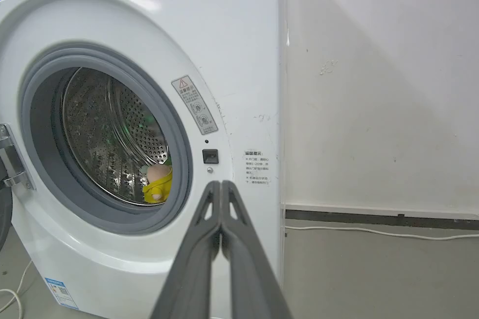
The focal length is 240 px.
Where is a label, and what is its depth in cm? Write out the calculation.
Pixel: (184, 86)
Endpoints: (179, 78), (211, 131)
Size in the image = √((211 − 179)² + (131 − 78)²) = 62 px
Physical size ≈ 8.1 cm
Distance from the camera = focal length × physical size ÷ size in the image = 240 × 8.1 ÷ 62 = 31.4 cm
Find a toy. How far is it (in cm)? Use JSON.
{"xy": [156, 190], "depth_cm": 61.3}
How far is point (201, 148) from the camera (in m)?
0.346
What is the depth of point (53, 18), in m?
0.326
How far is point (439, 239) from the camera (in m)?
0.742
